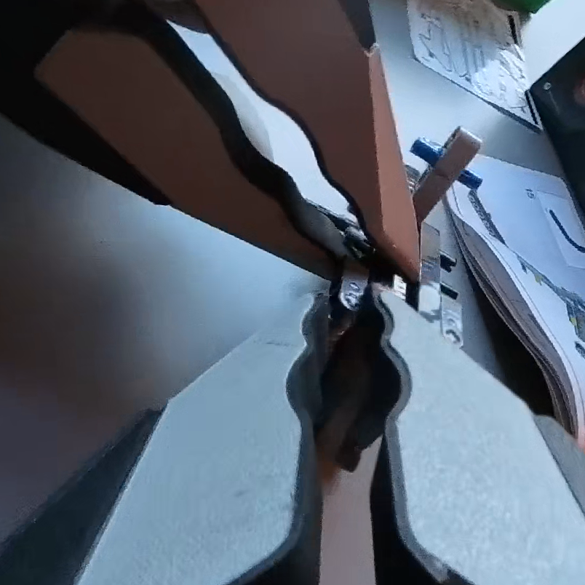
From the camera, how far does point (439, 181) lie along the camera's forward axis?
0.18 meters

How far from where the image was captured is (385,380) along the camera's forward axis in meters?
0.11

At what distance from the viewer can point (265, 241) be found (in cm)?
15.9

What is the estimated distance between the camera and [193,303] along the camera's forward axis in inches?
7.89

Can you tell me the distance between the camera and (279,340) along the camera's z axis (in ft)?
0.38

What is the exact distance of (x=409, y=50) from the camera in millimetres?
352

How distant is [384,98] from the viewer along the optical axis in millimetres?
140

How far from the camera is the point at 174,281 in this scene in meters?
0.20
